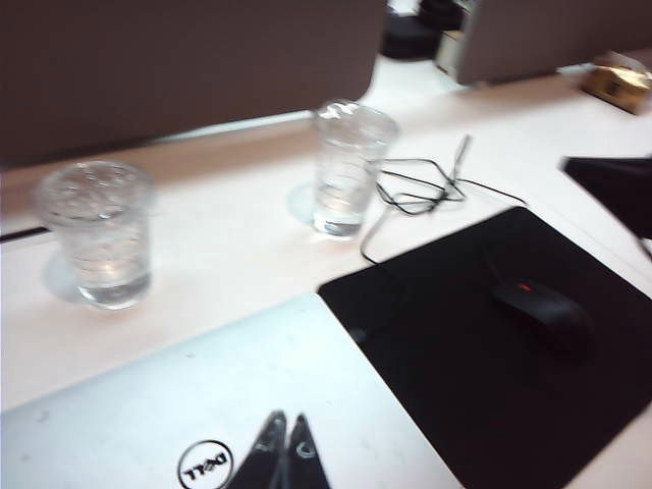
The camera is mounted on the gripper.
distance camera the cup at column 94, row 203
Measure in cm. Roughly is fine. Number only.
39
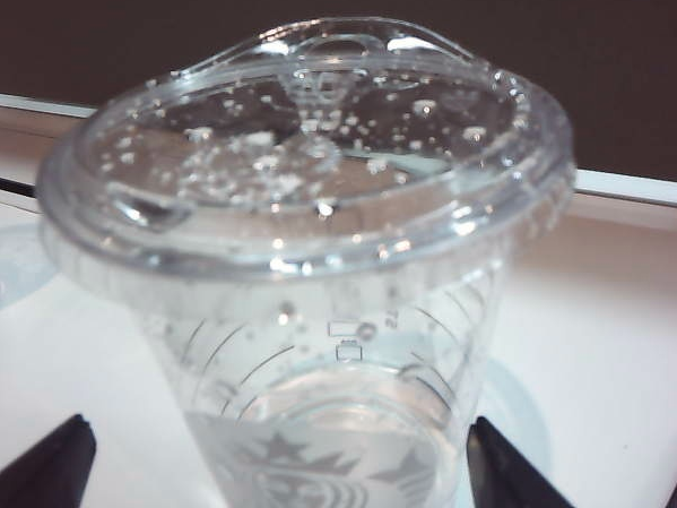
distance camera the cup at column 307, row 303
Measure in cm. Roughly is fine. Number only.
27
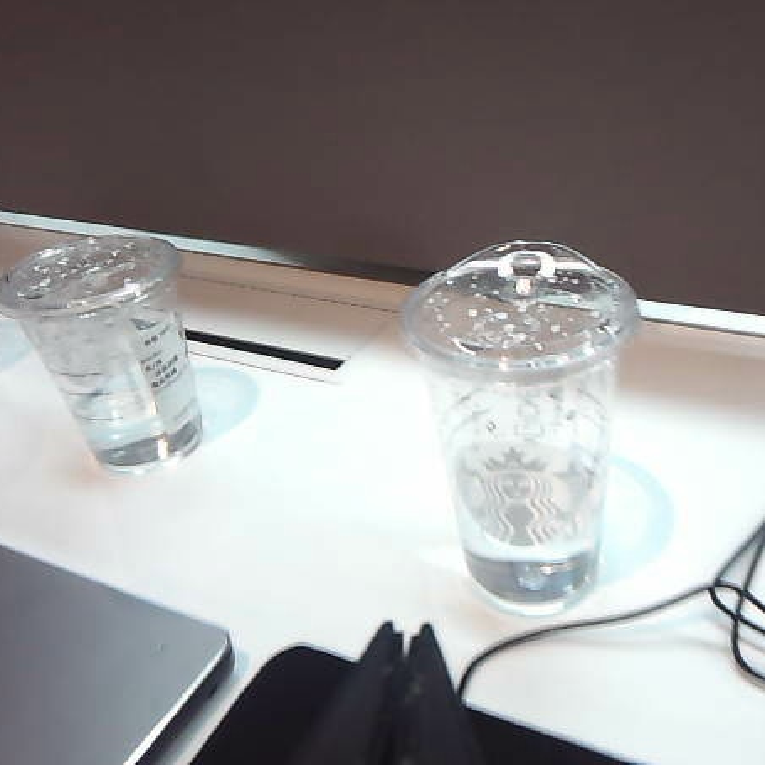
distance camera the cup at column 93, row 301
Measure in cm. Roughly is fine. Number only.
40
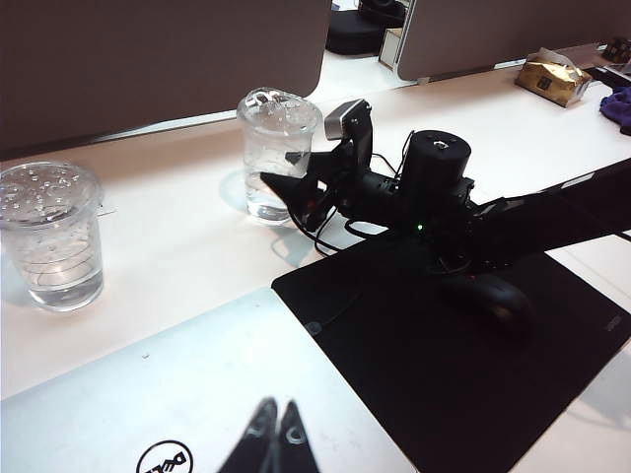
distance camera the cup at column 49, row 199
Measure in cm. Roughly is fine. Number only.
38
